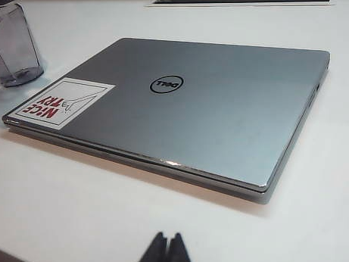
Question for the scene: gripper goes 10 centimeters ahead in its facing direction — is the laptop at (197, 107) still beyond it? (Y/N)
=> Y
